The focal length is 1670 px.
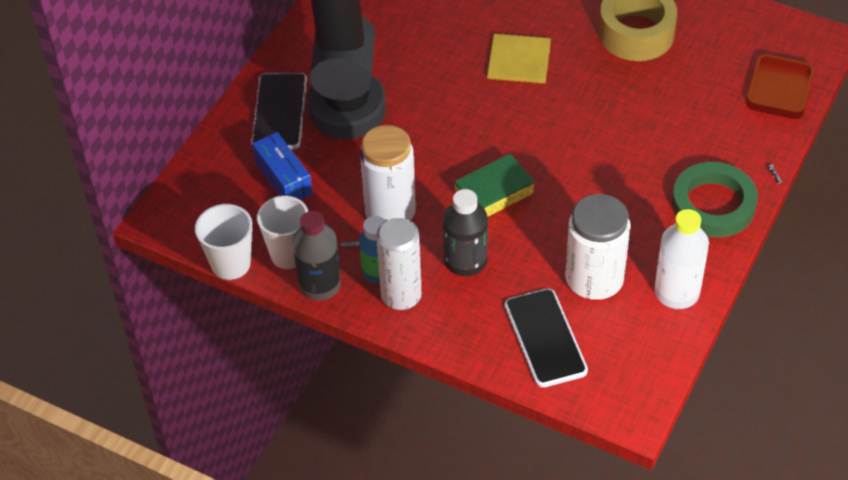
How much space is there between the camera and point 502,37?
2473mm

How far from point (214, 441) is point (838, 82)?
1.211 meters

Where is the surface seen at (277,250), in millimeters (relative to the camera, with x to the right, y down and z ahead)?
(-192, 14, 2189)

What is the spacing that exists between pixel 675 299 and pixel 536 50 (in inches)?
19.31

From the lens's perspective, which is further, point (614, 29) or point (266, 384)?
point (266, 384)

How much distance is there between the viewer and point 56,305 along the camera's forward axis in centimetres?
333.2

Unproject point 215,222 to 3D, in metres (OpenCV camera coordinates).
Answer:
(-0.276, -0.023, 2.207)

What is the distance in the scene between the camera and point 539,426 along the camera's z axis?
3132 mm

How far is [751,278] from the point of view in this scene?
3331mm

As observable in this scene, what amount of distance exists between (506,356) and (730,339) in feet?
3.981

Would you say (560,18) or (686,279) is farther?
(560,18)

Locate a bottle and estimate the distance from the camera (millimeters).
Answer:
(681, 261), 2093 millimeters

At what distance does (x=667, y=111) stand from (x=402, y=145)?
438 mm

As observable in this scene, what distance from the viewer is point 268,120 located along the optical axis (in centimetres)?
238.2

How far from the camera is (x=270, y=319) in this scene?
2909 mm

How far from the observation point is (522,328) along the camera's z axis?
214.9 cm

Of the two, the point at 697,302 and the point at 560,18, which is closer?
the point at 697,302

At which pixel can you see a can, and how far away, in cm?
(399, 263), 209.8 cm

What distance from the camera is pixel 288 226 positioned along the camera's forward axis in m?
2.231
